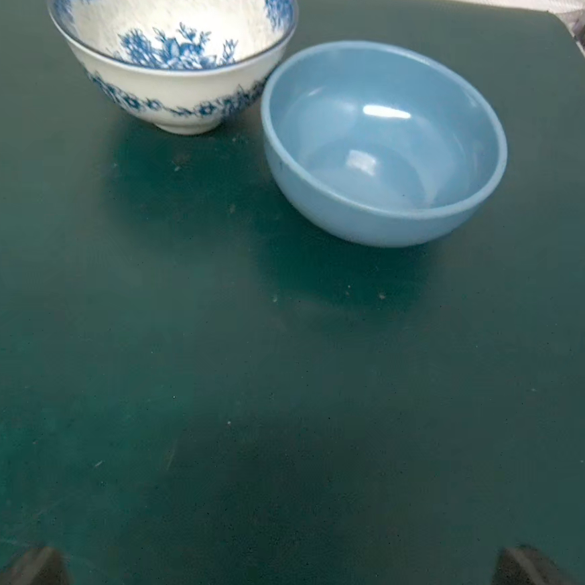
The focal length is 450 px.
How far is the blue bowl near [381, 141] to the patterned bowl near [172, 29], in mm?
138 mm
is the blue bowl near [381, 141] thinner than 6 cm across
No
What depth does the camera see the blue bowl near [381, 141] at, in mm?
265 mm
